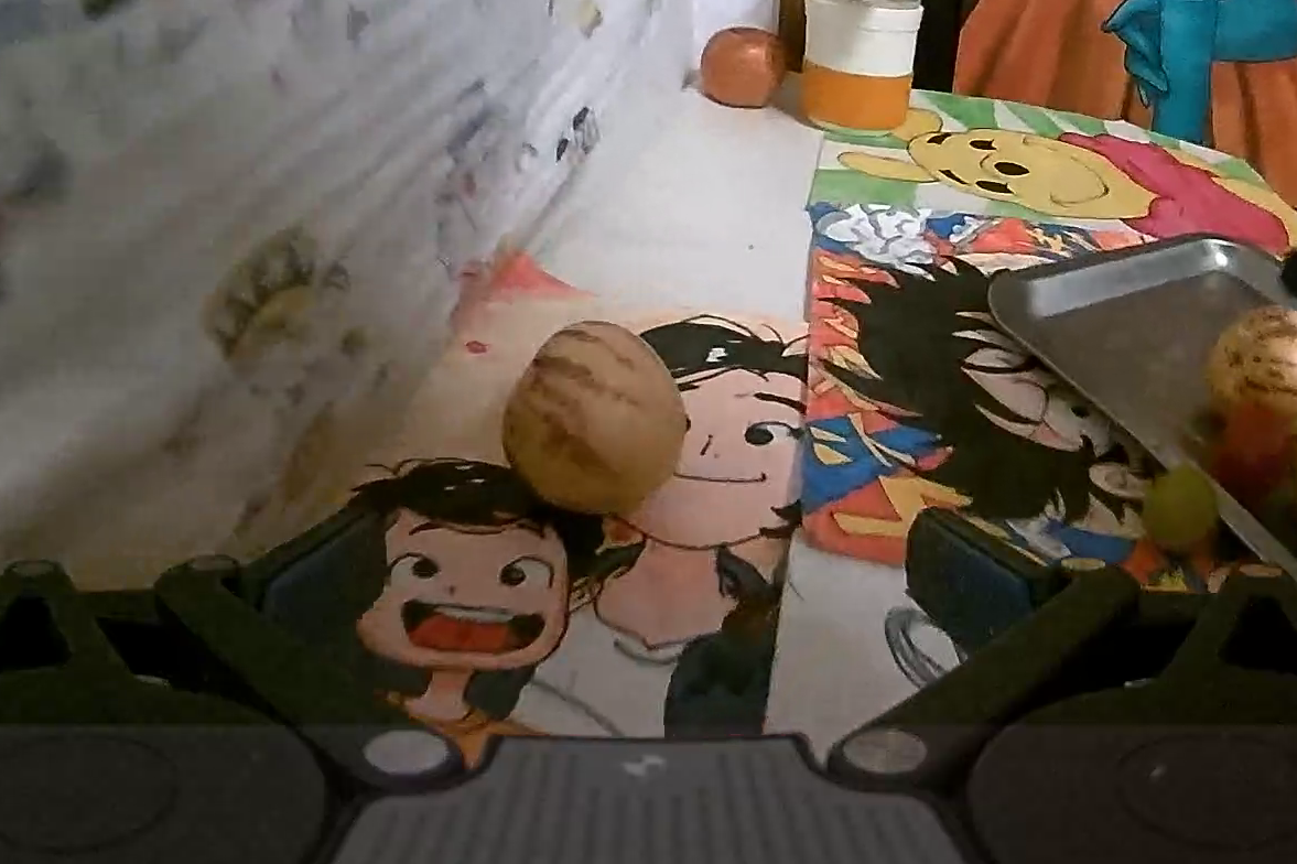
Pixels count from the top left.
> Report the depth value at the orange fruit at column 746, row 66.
56.3 cm.
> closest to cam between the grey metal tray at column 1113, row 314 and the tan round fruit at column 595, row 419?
The tan round fruit.
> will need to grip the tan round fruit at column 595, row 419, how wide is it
4.8 cm.
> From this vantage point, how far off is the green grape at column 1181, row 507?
20.2 cm.
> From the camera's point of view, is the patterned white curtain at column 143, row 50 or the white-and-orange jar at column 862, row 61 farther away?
The white-and-orange jar.
